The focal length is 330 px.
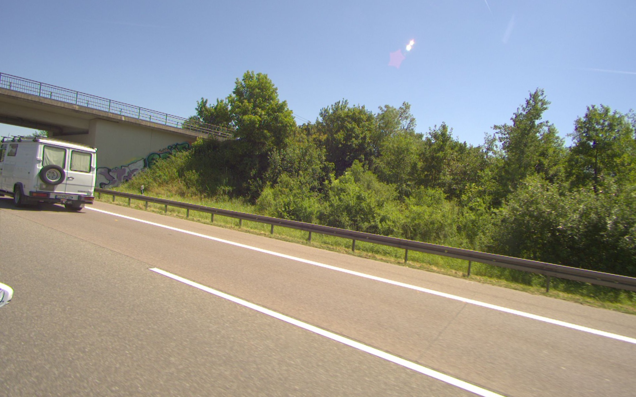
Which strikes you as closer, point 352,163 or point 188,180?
point 188,180

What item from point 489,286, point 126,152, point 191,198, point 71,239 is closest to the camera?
point 71,239

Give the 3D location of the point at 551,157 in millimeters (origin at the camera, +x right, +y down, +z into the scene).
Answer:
(16453, -3422, 23216)

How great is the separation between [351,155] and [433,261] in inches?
930

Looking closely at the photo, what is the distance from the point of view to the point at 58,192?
11609 mm

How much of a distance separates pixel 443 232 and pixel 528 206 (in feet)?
12.0

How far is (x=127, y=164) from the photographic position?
103 feet

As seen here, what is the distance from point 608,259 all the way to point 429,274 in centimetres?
672

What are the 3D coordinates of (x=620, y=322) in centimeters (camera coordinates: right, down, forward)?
(604, 222, 655)

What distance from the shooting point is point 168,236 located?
10.0 meters

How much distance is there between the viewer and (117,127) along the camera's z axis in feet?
100

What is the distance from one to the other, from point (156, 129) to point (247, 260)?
28846 mm

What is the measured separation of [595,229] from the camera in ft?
35.3

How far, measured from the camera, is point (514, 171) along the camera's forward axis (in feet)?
54.1

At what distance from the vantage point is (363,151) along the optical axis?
40.5 metres

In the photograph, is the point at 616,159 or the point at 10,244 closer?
the point at 10,244

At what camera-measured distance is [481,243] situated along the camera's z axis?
1326 cm

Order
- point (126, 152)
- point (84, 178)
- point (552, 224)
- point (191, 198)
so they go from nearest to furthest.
point (84, 178) → point (552, 224) → point (191, 198) → point (126, 152)

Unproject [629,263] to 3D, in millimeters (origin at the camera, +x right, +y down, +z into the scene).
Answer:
(9950, 1726, 10480)

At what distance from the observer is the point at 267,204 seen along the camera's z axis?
20.0m

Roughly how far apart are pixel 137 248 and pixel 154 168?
24.7 metres

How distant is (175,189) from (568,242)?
26356 millimetres

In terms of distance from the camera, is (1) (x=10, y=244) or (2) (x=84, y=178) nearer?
(1) (x=10, y=244)
